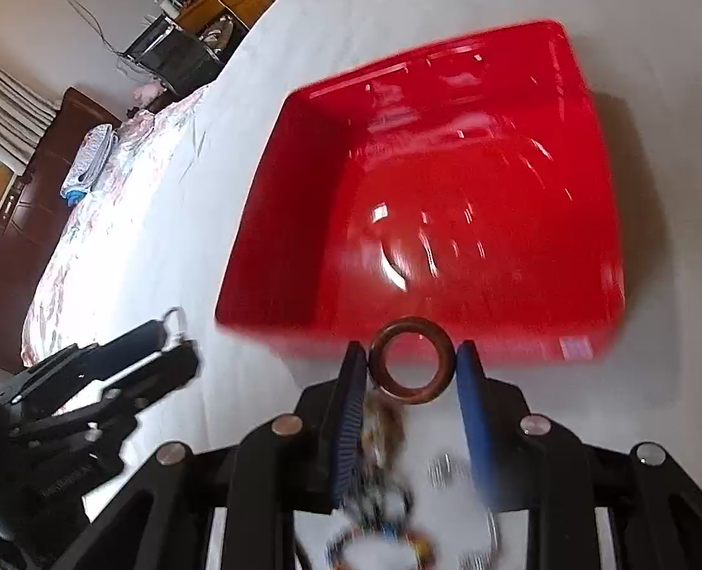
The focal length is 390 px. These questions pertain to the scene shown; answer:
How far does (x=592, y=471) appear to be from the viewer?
0.063 m

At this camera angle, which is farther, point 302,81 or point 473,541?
point 302,81

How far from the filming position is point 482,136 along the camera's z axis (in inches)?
11.08

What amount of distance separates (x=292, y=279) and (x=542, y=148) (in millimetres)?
222

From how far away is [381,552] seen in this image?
0.680 feet

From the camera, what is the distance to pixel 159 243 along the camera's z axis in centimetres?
50.2

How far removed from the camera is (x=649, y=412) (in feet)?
0.513

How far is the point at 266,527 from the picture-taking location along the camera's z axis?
0.056 m

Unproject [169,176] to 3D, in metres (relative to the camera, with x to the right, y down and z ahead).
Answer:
(-0.306, -0.171, 0.575)

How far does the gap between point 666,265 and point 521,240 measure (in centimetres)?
9.8

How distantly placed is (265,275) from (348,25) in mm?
411

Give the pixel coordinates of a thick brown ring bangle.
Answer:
[411, 362]

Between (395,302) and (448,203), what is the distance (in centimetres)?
8.3

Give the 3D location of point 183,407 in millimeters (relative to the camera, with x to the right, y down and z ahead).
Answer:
(-172, 123, 353)

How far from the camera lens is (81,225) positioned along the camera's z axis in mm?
1777

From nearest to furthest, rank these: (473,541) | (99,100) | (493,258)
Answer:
(473,541) < (493,258) < (99,100)

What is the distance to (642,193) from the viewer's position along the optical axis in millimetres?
196

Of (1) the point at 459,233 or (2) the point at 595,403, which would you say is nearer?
(2) the point at 595,403
